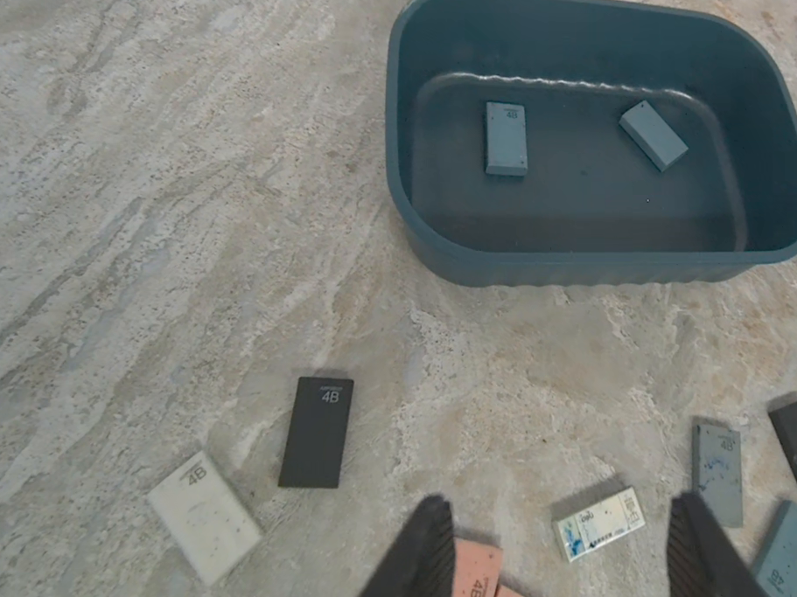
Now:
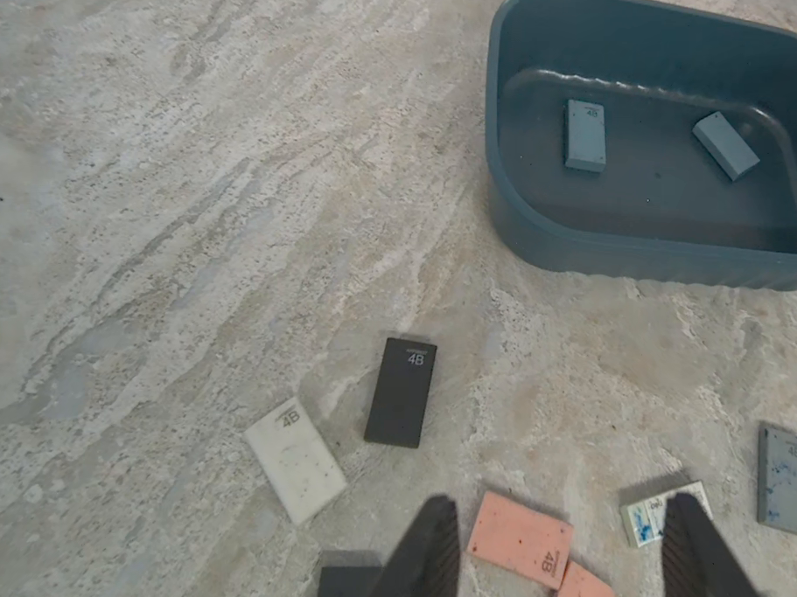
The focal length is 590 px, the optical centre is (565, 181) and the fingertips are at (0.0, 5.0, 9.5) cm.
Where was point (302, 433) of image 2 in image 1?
[210, 488]
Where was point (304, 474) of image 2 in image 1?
[214, 532]
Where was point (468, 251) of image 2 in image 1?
[385, 273]
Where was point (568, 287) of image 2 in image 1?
[493, 300]
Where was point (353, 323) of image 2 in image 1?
[264, 365]
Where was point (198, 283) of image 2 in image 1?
[90, 340]
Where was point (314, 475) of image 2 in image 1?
[225, 531]
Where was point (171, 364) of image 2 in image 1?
[64, 431]
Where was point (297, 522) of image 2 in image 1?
[210, 581]
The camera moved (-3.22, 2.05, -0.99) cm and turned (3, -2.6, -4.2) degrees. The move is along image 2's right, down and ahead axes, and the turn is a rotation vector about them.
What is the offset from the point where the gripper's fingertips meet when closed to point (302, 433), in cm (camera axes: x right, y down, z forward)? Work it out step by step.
Same point in image 1: (210, 488)
Lens distortion: small
Corrected for the turn = (210, 488) rotated by (-3, 2.6, 4.2) degrees = (214, 493)
Shift in x = 214 - 302 = -88 px
Pixels from centre = 214 - 565 = -351 px
Depth = (focal length · move right - pixels from centre · move ahead) / shift = (590 · (-3.22) - (-351) · (-0.99)) / (-88) = (-1899.8 - 347.49) / (-88) = -2247.29 / (-88) = 25.5 cm
Right of the camera ≈ -11.4 cm
Down from the camera ≈ 10.2 cm
From the fingertips = (right, down, depth) - fingertips = (-11.4, 10.2, 25.5) - (0.0, 5.0, 9.5) = (-11.4, 5.2, 16.0) cm
Would the fingertips close on that exact spot? no
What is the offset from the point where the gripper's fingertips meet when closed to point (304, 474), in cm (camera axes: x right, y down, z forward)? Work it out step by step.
Same point in image 1: (214, 532)
Lens distortion: small
Corrected for the turn = (214, 532) rotated by (-3, 2.6, 4.2) degrees = (213, 539)
Shift in x = 213 - 304 = -91 px
Pixels from centre = 213 - 565 = -352 px
Depth = (focal length · move right - pixels from centre · move ahead) / shift = (590 · (-3.22) - (-352) · (-0.99)) / (-91) = (-1899.8 - 348.48) / (-91) = -2248.28 / (-91) = 24.7 cm
Right of the camera ≈ -10.9 cm
Down from the camera ≈ 11.5 cm
From the fingertips = (right, down, depth) - fingertips = (-10.9, 11.5, 24.7) - (0.0, 5.0, 9.5) = (-10.9, 6.5, 15.2) cm
Would the fingertips close on that exact spot? no
